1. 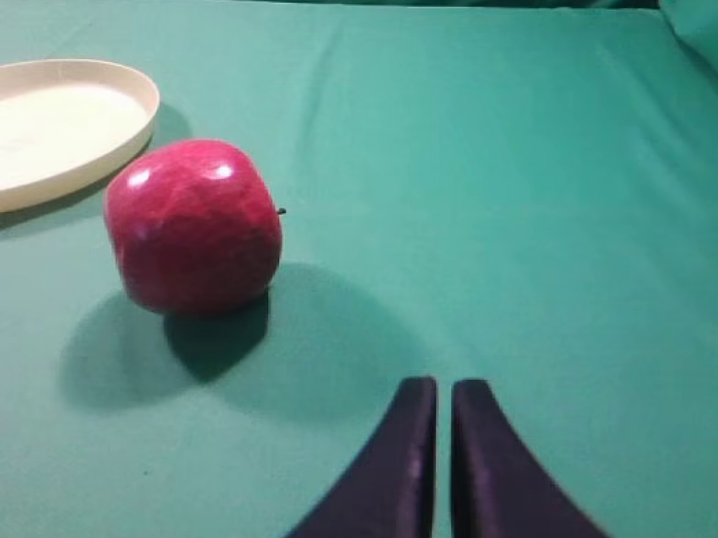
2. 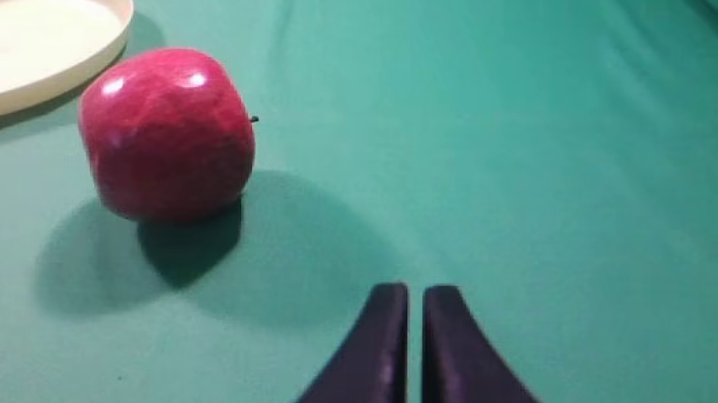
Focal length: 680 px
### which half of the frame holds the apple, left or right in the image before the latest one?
Left

